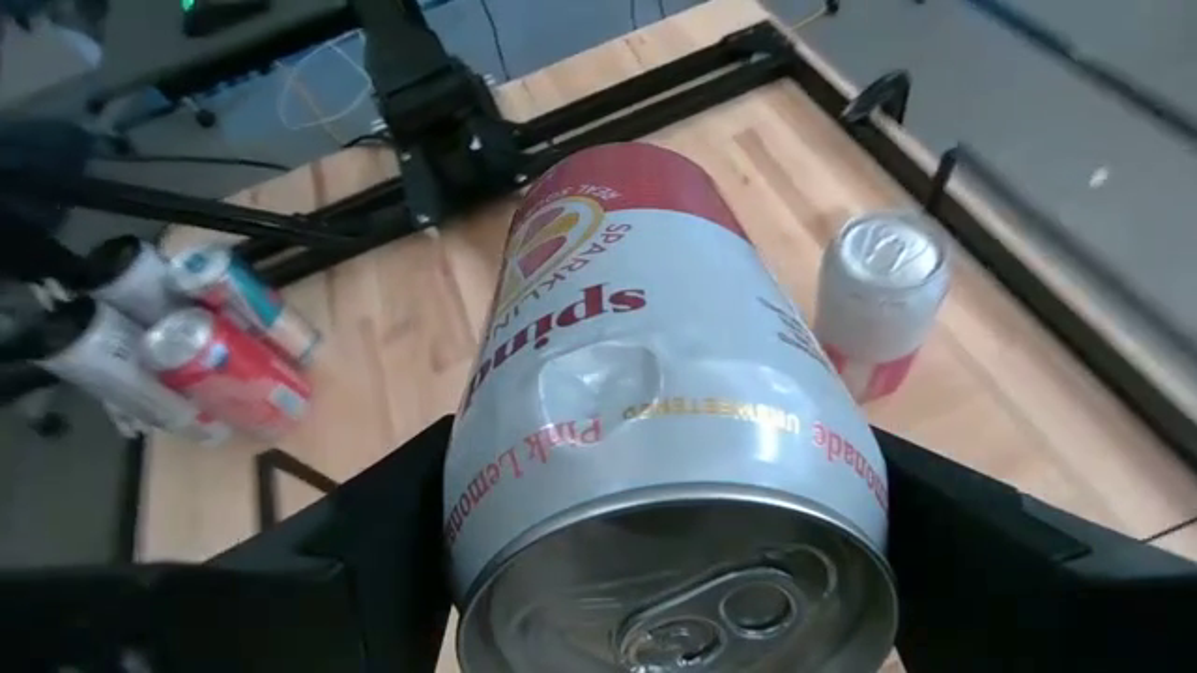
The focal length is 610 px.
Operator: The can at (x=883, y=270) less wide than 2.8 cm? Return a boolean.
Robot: false
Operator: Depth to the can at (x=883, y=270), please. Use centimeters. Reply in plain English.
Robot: Approximately 30.9 cm.
